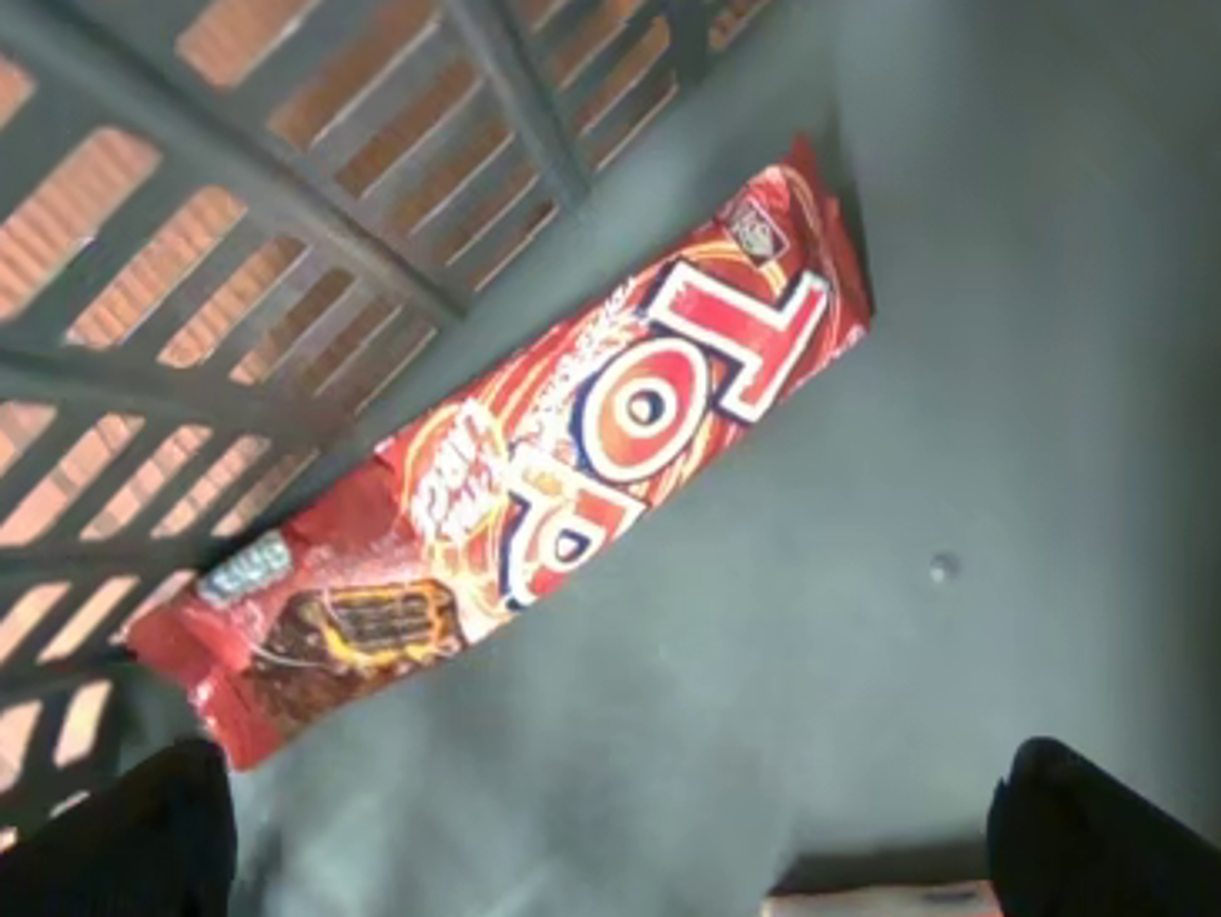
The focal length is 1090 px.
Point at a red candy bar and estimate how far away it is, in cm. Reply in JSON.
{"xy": [516, 480], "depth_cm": 23.0}
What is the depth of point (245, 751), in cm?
24.4
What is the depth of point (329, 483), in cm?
24.6
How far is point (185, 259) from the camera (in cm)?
13.9
